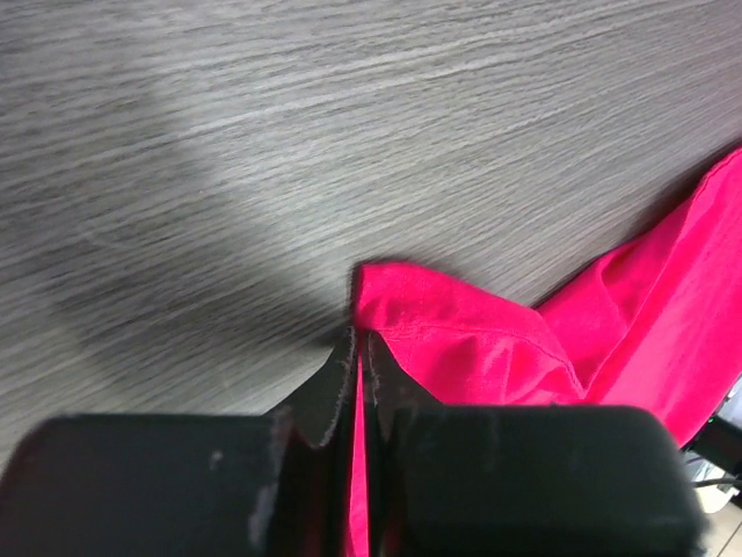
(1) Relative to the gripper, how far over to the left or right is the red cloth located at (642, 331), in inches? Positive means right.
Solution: 6.9
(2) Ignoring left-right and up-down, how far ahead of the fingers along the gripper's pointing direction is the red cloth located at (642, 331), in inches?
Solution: 3.0
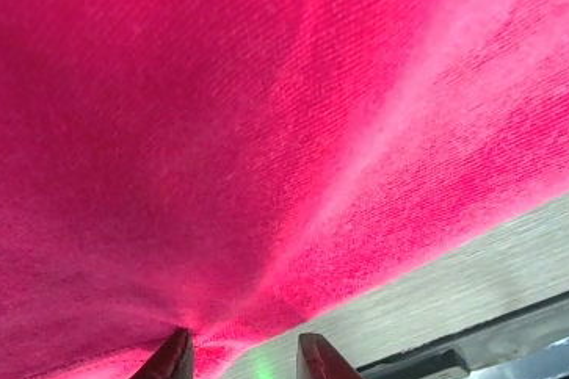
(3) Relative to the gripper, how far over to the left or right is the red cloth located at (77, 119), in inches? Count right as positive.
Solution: -0.7
